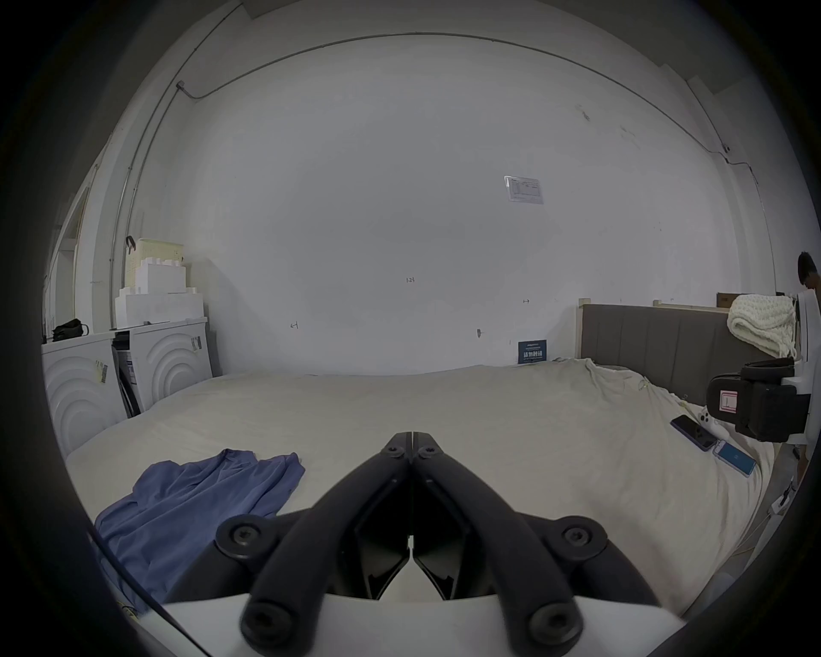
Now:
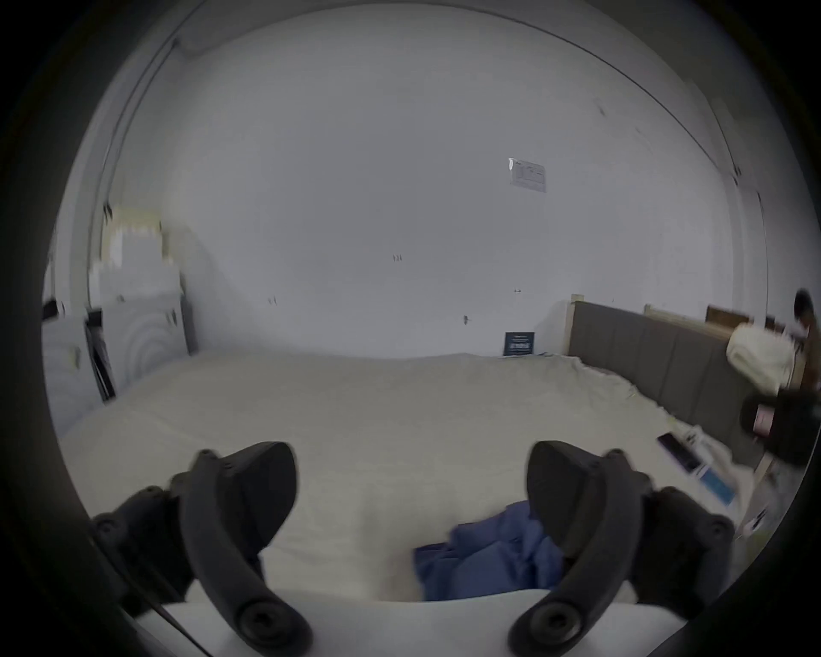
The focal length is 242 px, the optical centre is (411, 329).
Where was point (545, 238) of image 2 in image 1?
[547, 248]
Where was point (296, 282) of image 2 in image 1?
[316, 307]
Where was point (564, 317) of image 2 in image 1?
[574, 322]
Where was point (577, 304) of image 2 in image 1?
[585, 307]
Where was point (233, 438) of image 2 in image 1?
[261, 443]
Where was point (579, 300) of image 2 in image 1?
[587, 303]
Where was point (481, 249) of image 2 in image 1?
[487, 264]
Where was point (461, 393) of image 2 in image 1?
[477, 398]
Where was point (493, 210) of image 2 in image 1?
[495, 227]
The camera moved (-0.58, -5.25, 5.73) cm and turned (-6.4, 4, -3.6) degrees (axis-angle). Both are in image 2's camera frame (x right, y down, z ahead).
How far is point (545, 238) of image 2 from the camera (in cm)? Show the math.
Match in image 1: (547, 248)
Lens distortion: too large to triangulate
Depth ≈ 109.0 cm
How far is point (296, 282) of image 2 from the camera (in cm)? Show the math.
Match in image 1: (316, 307)
Lens distortion: too large to triangulate
Depth ≈ 109.3 cm
